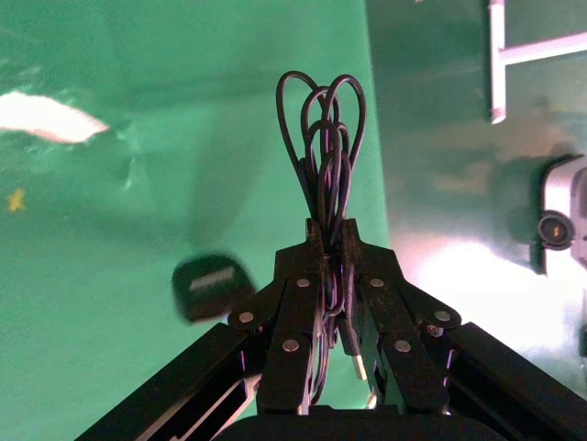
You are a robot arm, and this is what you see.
Looking at this photo, what's the depth of the mouse @ (208, 286) (centimetres)?
=> 38
Which is closer to the camera if you compare the point at (216, 43) and the point at (550, 319)?
=> point at (216, 43)
Give me the depth of the point at (139, 343). Use centimetres.
=> 35
Give the depth of the point at (15, 156) relative to the camera. Use centimetres.
=> 29
What's the depth of the point at (168, 80) in this frame (centimetres)?
=> 33
Please estimate how far the point at (15, 156) lies from the mouse @ (208, 286). Use centimetres.
=> 18
How far away does the point at (68, 386) sit from the point where this was shot (centimetres)?
=> 33
i need the depth for the point at (172, 288)
Use centimetres.
=> 36
